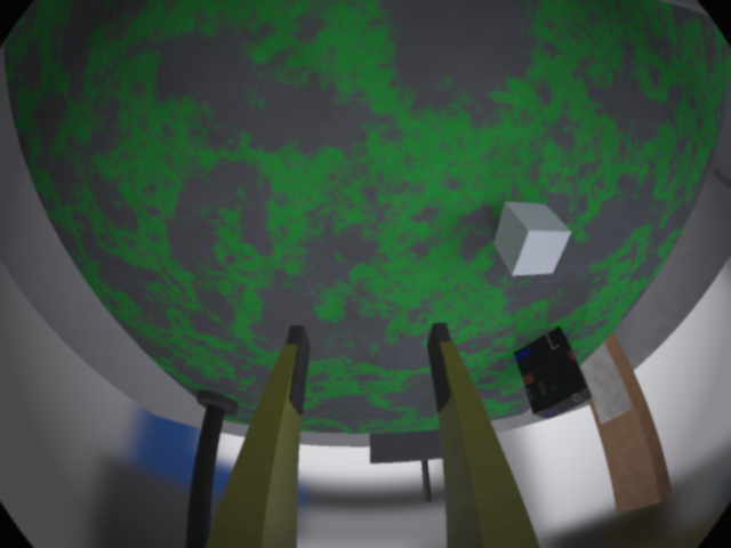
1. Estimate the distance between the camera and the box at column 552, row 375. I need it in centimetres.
26 cm.
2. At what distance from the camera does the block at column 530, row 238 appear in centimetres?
15 cm.
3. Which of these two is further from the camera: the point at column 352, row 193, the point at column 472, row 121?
The point at column 352, row 193.
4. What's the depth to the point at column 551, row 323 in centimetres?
28 cm.
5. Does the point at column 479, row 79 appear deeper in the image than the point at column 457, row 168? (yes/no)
No.
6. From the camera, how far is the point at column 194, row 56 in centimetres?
10 cm.
